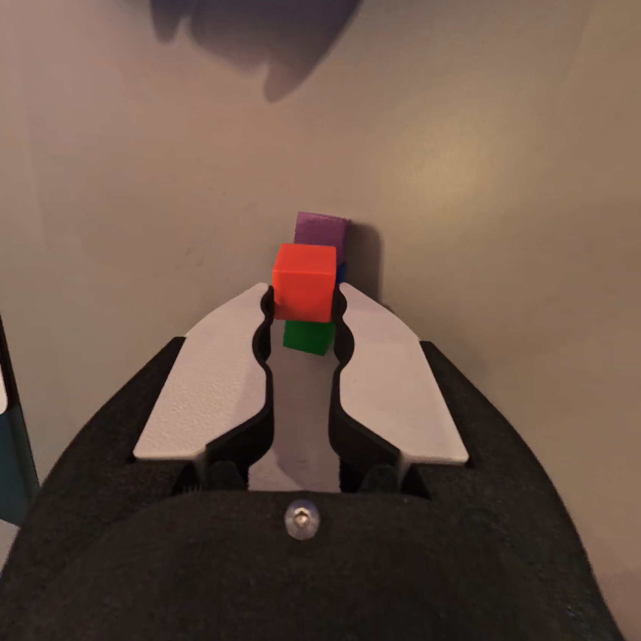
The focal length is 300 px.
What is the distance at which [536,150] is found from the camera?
143mm

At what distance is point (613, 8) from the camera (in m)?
0.12

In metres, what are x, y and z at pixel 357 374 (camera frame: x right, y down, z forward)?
(0.010, 0.014, 0.083)

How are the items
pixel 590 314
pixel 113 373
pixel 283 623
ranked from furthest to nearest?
pixel 113 373, pixel 590 314, pixel 283 623

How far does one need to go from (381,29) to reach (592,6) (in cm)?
8.4

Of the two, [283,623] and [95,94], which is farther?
[95,94]

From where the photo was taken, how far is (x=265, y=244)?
0.602 ft

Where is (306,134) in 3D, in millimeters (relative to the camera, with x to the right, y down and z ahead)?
(-8, -101, 159)

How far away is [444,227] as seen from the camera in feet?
0.53

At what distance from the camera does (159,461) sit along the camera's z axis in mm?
61

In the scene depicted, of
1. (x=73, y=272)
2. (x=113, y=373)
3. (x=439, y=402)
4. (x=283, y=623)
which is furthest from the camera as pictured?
(x=113, y=373)

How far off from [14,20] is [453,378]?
0.31 m

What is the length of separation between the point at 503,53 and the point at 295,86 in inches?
3.79

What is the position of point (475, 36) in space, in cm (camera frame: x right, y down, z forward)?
(6.9, -12.7, 13.3)

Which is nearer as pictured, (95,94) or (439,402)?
(439,402)

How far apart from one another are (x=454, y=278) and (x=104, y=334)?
0.836 ft

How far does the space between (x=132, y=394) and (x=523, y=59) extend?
0.652 feet

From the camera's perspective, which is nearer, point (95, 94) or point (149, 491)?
point (149, 491)

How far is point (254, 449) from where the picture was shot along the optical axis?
73mm

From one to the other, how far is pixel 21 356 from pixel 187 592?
0.33m

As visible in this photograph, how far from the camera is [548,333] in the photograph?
0.17m

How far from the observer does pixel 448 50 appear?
136 millimetres

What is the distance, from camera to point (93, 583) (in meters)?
0.04
